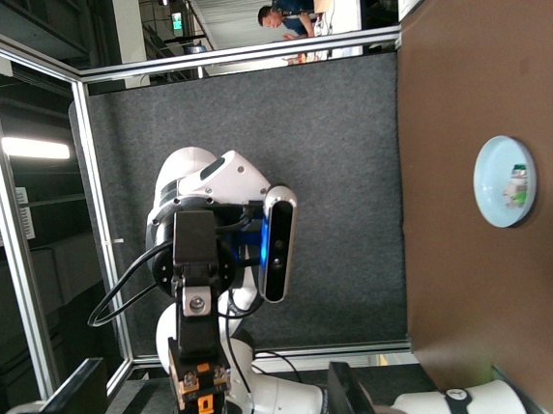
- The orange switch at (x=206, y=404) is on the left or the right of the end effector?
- Pretty sure it's left.
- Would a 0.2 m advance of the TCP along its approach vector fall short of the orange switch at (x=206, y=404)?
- no
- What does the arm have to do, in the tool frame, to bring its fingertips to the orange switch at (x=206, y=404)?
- Shift 0.015 m to the left, 0.067 m down and 0.083 m forward.
